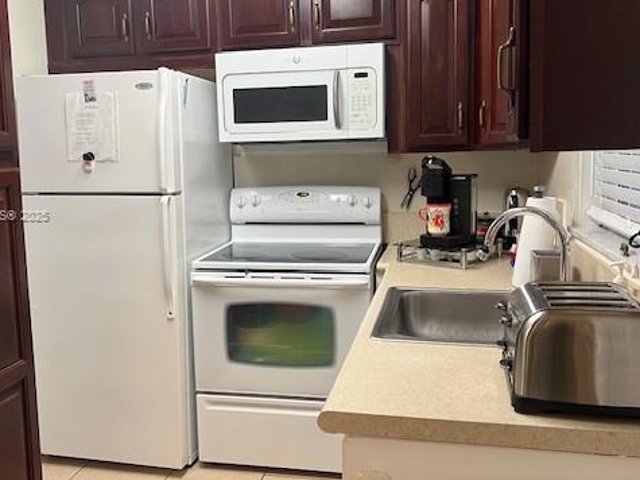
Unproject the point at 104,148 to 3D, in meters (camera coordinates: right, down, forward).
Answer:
(-0.88, -0.37, 2.57)

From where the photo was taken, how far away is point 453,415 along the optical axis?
118 centimetres

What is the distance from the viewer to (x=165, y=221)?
100 inches

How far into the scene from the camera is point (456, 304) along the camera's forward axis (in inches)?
86.0

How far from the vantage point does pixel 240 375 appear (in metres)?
2.72

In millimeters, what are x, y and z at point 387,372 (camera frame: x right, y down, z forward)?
(144, 284, 1395)

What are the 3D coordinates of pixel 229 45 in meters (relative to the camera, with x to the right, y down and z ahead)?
(-0.41, -0.89, 2.90)

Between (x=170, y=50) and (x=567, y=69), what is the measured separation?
7.79 feet

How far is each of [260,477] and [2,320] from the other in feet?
4.74

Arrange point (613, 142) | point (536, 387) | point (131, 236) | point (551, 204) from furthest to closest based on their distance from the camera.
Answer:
point (131, 236), point (551, 204), point (536, 387), point (613, 142)

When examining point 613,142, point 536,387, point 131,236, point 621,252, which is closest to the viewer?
point 613,142

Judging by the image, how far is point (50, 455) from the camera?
9.32ft

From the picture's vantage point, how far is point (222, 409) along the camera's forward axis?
2741 millimetres

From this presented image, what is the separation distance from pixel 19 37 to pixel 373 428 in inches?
100

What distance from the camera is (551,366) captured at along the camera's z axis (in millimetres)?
1157

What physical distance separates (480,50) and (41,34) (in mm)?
2048

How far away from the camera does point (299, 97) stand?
9.21 feet

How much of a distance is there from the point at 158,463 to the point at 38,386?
62cm

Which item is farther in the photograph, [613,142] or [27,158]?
[27,158]

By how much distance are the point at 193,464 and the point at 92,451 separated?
1.45 feet

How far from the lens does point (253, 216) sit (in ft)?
10.5

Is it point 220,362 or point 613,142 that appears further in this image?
point 220,362
